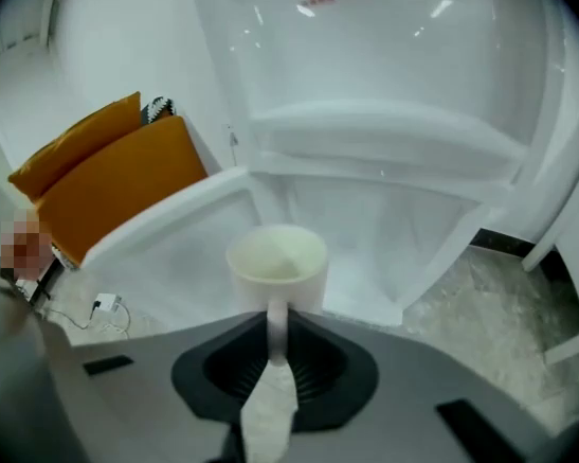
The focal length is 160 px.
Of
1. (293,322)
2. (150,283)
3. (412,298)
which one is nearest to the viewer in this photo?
(293,322)

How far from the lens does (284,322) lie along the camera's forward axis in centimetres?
9.5

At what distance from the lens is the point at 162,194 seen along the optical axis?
54.0 cm

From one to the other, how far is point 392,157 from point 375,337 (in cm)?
10.8

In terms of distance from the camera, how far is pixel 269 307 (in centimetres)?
10.1

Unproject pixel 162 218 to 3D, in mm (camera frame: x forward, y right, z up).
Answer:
(157, -151, 15)

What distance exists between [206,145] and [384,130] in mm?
752

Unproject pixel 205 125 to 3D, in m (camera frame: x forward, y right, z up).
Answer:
(0.534, -0.336, 0.439)

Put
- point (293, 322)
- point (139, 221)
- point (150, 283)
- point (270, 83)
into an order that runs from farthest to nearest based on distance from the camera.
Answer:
1. point (150, 283)
2. point (139, 221)
3. point (270, 83)
4. point (293, 322)

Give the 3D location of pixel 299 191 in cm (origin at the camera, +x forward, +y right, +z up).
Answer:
(22.9, 1.4, 5.8)

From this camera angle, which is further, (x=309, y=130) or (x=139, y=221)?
(x=139, y=221)

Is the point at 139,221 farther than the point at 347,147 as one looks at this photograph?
Yes

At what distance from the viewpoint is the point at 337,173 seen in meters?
0.134

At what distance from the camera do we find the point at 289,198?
232mm

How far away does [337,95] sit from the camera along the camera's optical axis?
109 mm

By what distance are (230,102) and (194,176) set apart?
0.392 meters

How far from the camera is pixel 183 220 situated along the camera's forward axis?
0.176 meters

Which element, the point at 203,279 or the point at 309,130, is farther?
the point at 203,279

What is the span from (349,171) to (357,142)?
0.102 feet

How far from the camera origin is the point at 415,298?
0.285 meters

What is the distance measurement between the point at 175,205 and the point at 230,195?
0.224 feet

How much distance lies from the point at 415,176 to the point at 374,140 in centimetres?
4.5

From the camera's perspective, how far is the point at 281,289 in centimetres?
10.5
